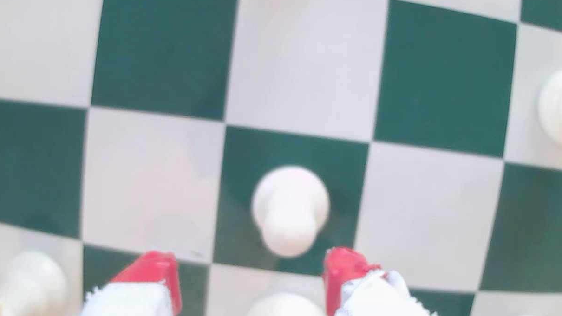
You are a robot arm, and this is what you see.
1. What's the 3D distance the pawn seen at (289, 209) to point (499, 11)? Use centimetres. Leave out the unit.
7.7
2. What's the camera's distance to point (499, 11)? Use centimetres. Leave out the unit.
13.8
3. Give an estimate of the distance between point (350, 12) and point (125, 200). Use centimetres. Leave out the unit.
7.6
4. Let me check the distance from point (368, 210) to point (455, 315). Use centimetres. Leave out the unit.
4.1
